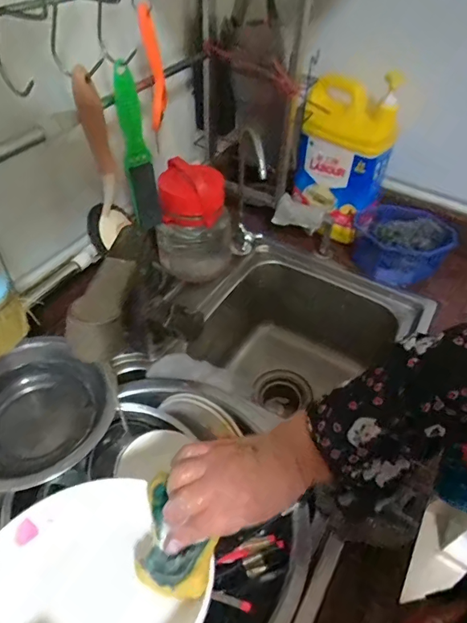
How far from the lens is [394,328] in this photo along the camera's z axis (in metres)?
0.754

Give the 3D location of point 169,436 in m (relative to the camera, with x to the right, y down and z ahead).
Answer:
(-0.078, 0.154, 0.548)

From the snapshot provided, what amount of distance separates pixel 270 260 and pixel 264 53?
0.326 metres

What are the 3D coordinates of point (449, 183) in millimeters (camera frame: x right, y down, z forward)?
(367, -218, 735)

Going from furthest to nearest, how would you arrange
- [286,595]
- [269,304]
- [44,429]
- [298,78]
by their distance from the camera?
[269,304] > [298,78] > [44,429] > [286,595]

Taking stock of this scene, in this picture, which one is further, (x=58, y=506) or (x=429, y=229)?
(x=429, y=229)

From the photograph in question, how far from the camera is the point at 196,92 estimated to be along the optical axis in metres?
0.747

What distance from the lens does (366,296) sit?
750 millimetres

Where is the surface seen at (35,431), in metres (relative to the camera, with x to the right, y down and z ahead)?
(-0.243, 0.147, 0.548)

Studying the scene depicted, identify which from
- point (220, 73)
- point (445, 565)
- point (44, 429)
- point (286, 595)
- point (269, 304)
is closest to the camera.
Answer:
point (286, 595)

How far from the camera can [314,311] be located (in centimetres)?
82.6

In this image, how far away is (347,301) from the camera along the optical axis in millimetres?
764

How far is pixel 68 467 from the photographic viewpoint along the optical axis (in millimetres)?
463

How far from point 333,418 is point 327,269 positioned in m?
0.465

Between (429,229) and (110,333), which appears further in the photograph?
(429,229)

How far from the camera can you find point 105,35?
1.780 feet

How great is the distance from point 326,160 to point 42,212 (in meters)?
0.456

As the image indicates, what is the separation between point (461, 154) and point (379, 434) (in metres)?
0.464

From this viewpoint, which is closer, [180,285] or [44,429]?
[44,429]

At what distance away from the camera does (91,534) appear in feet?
1.264

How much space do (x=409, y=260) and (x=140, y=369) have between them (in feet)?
1.505

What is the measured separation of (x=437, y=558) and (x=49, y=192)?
1.294 m

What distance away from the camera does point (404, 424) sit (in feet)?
1.092
